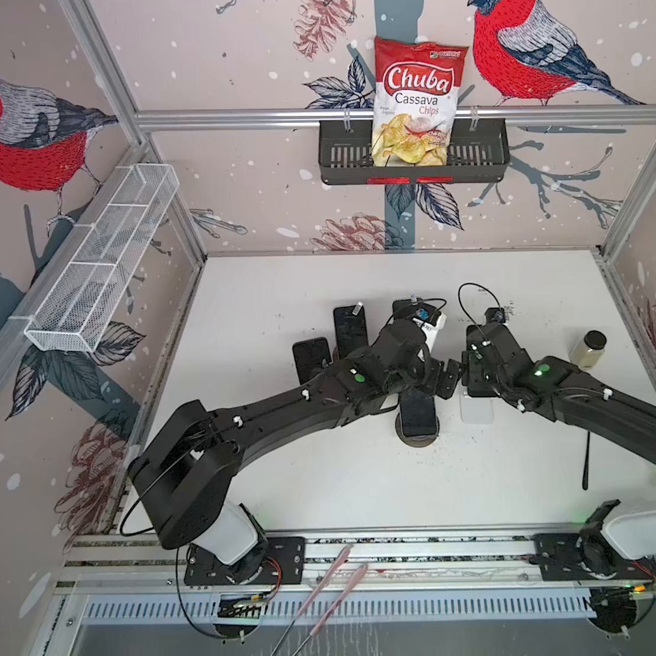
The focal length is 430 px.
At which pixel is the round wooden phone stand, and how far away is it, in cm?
(418, 441), 87.6 cm
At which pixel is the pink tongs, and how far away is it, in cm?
(330, 575), 72.3 cm
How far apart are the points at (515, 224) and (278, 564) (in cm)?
99.0
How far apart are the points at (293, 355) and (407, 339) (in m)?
0.314
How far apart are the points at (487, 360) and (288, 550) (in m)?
0.486
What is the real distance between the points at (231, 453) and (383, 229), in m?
0.878
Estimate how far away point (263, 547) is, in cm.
66.3
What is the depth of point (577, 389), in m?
0.565
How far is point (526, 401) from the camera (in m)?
0.596
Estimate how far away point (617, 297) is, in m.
1.152
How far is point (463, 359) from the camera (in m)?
0.794
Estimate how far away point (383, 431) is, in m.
0.901
